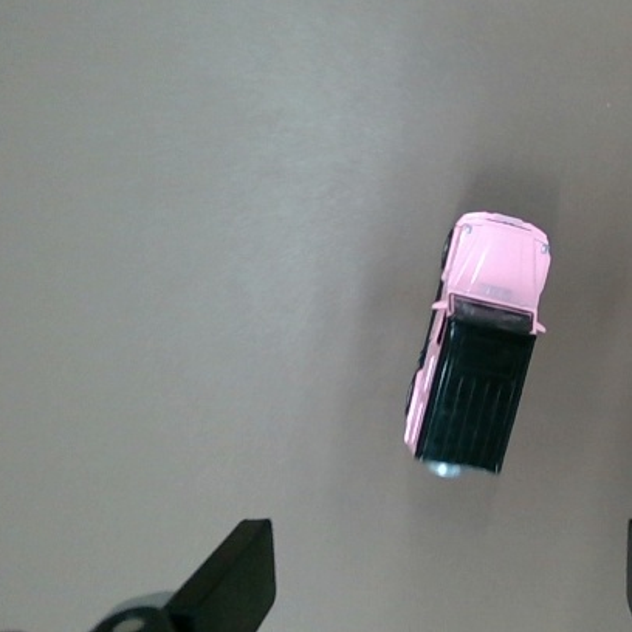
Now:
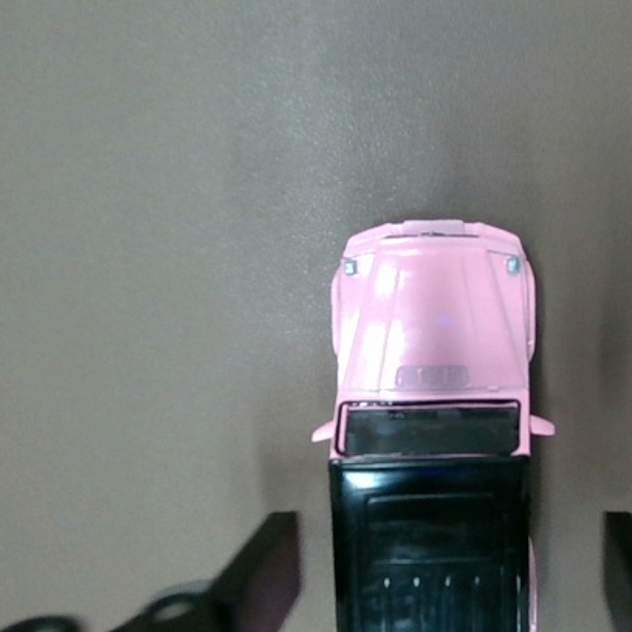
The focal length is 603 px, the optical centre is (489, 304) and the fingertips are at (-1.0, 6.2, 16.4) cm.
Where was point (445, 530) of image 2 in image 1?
[493, 359]
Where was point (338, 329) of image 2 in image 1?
[452, 257]
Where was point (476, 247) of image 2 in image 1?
[529, 235]
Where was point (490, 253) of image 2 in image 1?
[534, 240]
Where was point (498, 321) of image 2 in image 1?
[531, 273]
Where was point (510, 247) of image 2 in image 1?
[543, 239]
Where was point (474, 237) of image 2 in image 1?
[528, 230]
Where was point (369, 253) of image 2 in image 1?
[477, 225]
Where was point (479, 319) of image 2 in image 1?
[523, 270]
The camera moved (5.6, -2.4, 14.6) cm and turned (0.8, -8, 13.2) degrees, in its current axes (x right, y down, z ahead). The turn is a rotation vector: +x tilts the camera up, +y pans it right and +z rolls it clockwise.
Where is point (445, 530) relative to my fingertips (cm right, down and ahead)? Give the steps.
Same point in image 1: (493, 359)
Lens distortion: small
Corrected for the turn = (493, 359) rotated by (-0.8, 8, -13.2) degrees = (591, 356)
Parallax in y = 356 - 530 = -174 px
Pixels from centre = 356 - 304 = 52 px
Depth = (focal length × move down - pixels from centre × move ahead) / parallax = (603 × (-2.4) - 52 × 14.6) / (-174) = (-1447.2 - 759.2) / (-174) = -2206.4 / (-174) = 12.7 cm
Right of the camera = (x - centre x) × depth / focal length = (445 - 489) × 12.7 / 603 = -0.9 cm
Down from the camera = (y - centre y) × depth / focal length = (530 - 304) × 12.7 / 603 = 4.8 cm
From the fingertips = (right, down, depth) - fingertips = (-0.9, 4.8, 12.7) - (-1.0, 6.2, 16.4) = (0.1, -1.4, -3.7) cm
Would the fingertips close on that exact spot? maybe
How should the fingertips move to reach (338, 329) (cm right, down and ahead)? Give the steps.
Same point in image 1: (452, 257)
Lens distortion: small
Corrected for the turn = (452, 257) rotated by (-0.8, 8, -13.2) degrees = (527, 265)
Parallax in x = 527 - 338 = 189 px
Pixels from centre = 527 - 489 = 38 px
Depth = (focal length × move right - pixels from centre × move ahead) / parallax = (603 × 5.6 - 38 × 14.6) / 189 = (3376.8 - 554.8) / 189 = 2822 / 189 = 14.9 cm
Right of the camera = (x - centre x) × depth / focal length = (338 - 489) × 14.9 / 603 = -3.7 cm
Down from the camera = (y - centre y) × depth / focal length = (329 - 304) × 14.9 / 603 = 0.6 cm
From the fingertips = (right, down, depth) - fingertips = (-3.7, 0.6, 14.9) - (-1.0, 6.2, 16.4) = (-2.7, -5.6, -1.5) cm
Would the fingertips close on that exact spot? no
